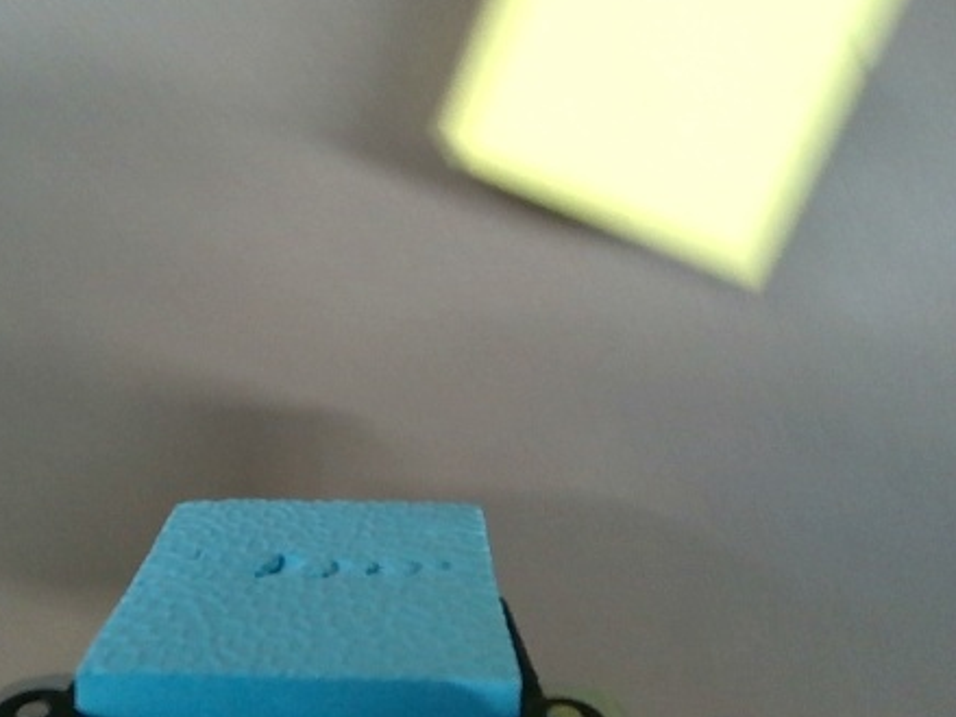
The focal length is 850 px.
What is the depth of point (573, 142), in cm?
15.0
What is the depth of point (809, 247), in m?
0.22
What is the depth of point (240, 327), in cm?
22.6
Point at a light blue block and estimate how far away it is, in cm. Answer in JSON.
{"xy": [303, 659], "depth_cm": 11.3}
